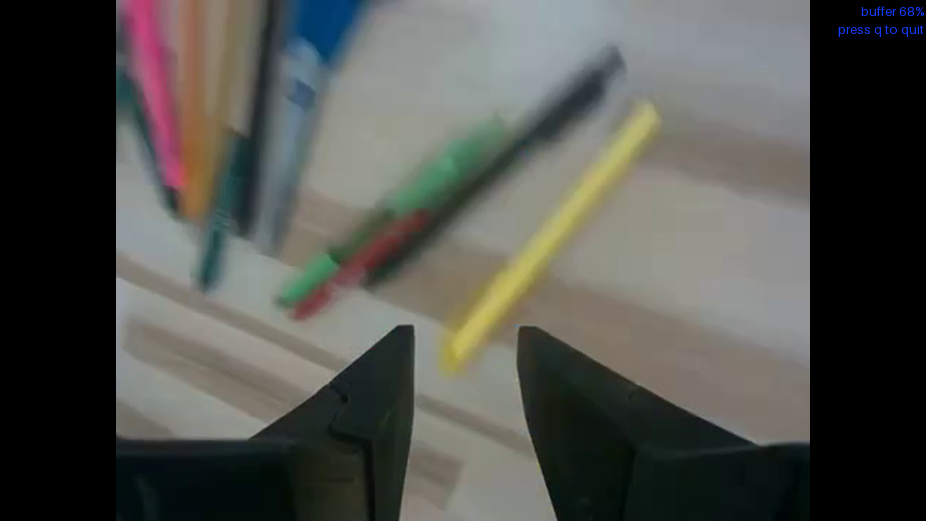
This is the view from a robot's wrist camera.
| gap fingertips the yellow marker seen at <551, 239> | 103 mm |
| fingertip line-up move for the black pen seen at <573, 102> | Right: 52 mm; up: 50 mm |
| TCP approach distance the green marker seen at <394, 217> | 118 mm |
